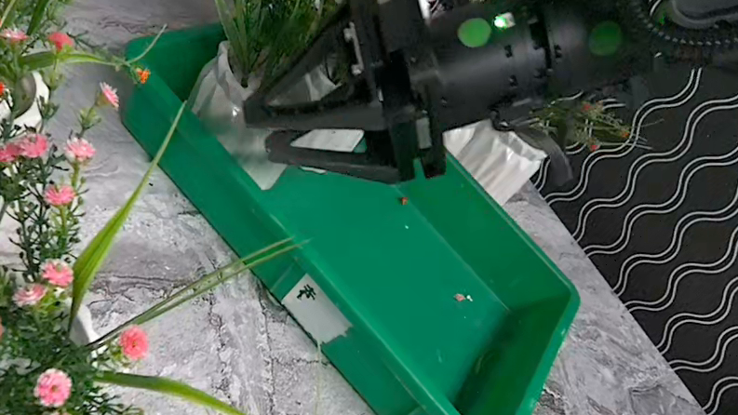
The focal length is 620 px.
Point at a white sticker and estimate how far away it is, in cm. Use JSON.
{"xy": [311, 306], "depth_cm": 43.8}
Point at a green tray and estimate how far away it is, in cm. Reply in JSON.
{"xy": [416, 283], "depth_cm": 56.4}
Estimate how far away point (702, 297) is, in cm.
73.6
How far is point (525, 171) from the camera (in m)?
0.665
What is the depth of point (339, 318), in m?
0.428
